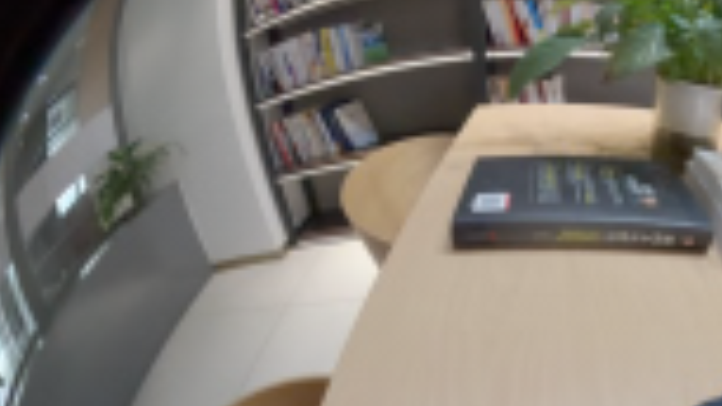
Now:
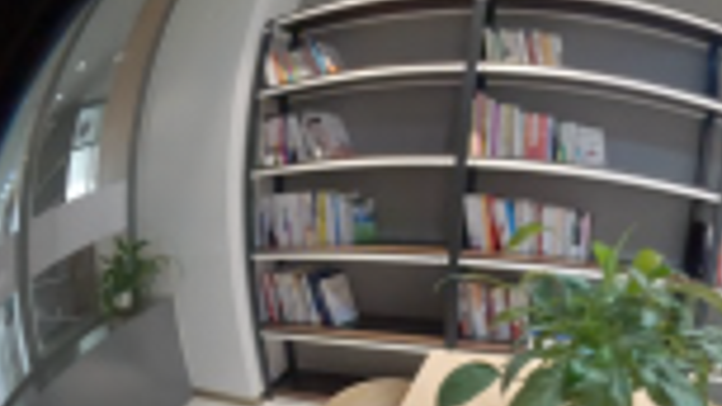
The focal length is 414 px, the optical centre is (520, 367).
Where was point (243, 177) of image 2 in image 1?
[236, 40]
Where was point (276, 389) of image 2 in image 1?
[300, 235]
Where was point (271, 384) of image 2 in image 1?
[294, 232]
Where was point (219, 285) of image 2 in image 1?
[225, 146]
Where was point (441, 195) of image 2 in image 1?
[454, 9]
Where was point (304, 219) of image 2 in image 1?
[308, 57]
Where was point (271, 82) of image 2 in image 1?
out of view
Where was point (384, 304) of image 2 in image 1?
[405, 121]
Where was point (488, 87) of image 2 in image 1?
out of view
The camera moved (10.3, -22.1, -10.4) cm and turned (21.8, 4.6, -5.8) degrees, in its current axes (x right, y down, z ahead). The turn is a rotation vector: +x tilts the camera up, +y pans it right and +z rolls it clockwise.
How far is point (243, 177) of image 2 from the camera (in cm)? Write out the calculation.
Match in image 1: (236, 40)
Lens distortion: too large to triangulate
Estimated depth ≈ 154.2 cm
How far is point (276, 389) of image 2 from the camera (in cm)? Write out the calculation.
Match in image 1: (300, 235)
Lens distortion: too large to triangulate
Estimated depth ≈ 215.5 cm
